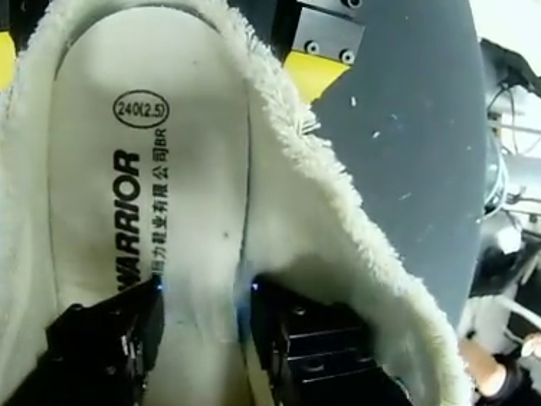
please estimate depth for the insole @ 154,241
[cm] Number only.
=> 9.4
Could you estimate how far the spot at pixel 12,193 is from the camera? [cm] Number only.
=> 5.7
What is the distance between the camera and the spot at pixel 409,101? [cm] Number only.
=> 13.8
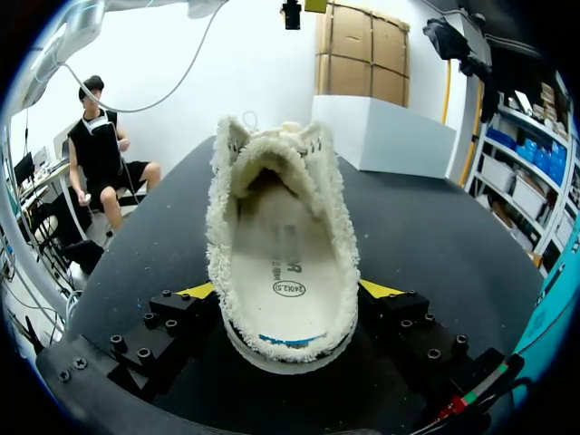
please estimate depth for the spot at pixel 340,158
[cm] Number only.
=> 40.4
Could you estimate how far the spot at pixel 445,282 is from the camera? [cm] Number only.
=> 12.9
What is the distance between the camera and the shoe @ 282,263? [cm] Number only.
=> 10.9
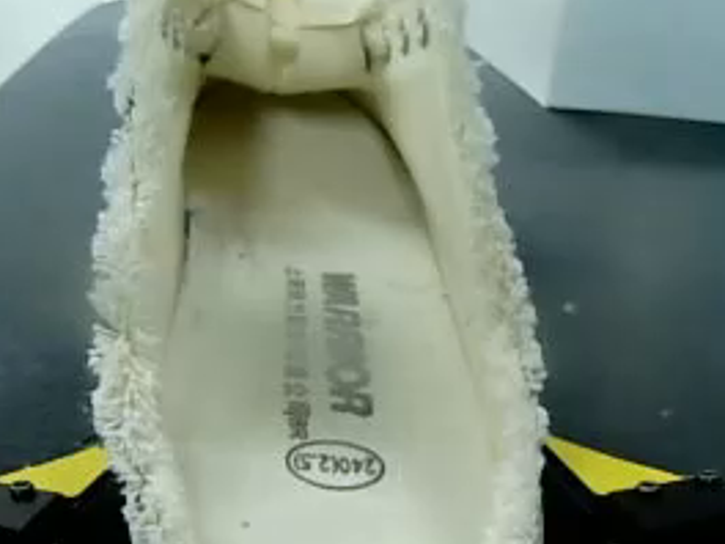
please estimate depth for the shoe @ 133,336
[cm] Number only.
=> 8.7
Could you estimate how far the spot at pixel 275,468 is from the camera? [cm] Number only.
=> 9.6
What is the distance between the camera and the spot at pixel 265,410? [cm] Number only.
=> 10.6
